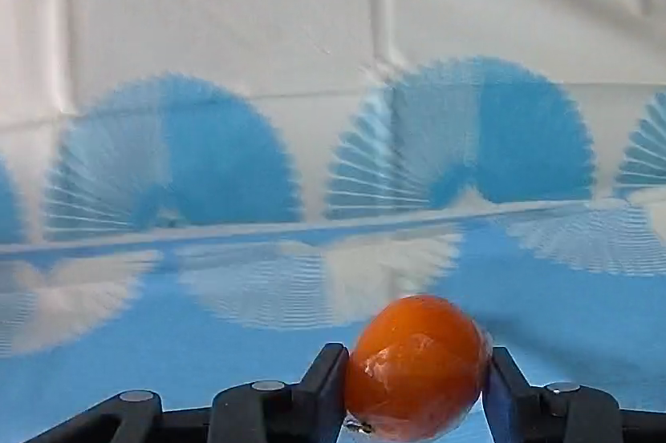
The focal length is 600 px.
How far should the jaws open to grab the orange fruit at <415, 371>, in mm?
~34 millimeters
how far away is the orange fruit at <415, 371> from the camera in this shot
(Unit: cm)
~12.3 centimeters
